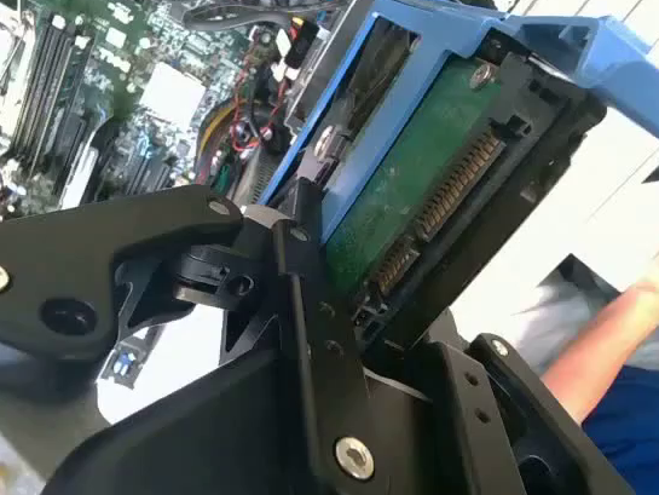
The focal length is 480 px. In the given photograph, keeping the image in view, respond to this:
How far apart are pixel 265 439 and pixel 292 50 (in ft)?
0.65

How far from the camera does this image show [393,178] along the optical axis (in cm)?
11.6

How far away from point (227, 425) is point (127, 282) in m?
0.04

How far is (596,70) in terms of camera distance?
0.254 ft

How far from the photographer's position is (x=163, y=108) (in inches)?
16.65

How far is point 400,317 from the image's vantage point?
0.11 m

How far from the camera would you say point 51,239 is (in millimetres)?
74

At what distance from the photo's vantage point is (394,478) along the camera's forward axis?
0.250 feet

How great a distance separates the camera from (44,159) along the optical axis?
43.4cm

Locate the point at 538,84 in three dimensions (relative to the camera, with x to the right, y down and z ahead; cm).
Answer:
(3.9, -3.1, 9.0)

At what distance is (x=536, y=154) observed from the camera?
3.62 inches

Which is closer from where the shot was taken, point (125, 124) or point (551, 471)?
point (551, 471)

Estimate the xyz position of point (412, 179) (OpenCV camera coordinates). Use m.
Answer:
(0.019, -0.015, 0.109)

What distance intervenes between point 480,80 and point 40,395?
0.10m

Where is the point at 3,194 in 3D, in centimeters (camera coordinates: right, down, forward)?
(-31.9, -5.2, 46.0)

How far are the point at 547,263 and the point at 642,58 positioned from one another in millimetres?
510

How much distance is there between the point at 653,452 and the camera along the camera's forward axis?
73.0 centimetres

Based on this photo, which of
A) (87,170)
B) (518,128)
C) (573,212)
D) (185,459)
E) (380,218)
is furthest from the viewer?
(573,212)

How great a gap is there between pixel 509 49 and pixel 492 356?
69mm

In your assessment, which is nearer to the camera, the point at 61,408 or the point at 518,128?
the point at 61,408

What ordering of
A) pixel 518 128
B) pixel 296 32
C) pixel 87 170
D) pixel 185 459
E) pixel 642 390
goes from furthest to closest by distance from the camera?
pixel 642 390 → pixel 87 170 → pixel 296 32 → pixel 518 128 → pixel 185 459

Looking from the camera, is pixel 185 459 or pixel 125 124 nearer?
pixel 185 459

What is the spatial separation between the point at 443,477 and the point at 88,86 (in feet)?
1.46
